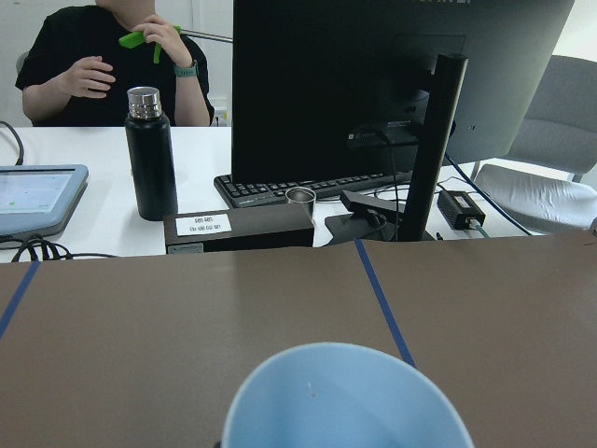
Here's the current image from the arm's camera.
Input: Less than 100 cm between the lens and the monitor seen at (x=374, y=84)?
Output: yep
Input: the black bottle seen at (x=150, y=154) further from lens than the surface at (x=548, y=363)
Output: yep
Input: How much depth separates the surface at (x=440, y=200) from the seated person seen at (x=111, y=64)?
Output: 30.9 cm
